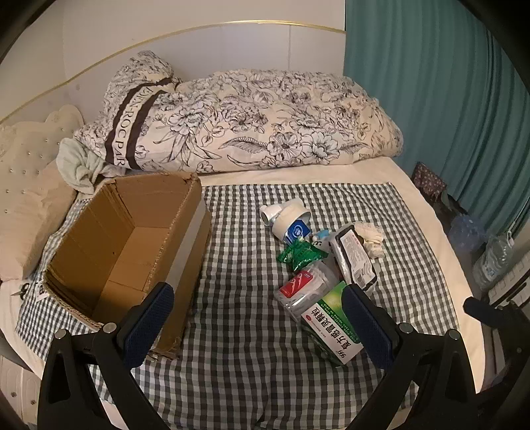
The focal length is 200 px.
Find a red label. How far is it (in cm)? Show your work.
Position in the image: (304, 277)
Edges: (283, 294), (309, 272)
Apparent span = sqrt((309 - 283)**2 + (294 - 272)**2) = 34 px
Actual span ~ 5.0 cm
Distance = focal length * actual span / apparent span = 200 * 5.0 / 34 = 29.4 cm
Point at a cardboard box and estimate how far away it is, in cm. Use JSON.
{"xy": [142, 232], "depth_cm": 43.4}
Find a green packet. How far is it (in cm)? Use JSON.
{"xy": [300, 253], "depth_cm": 34.9}
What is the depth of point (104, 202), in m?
0.34
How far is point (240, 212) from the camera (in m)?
0.47
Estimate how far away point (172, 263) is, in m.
0.24
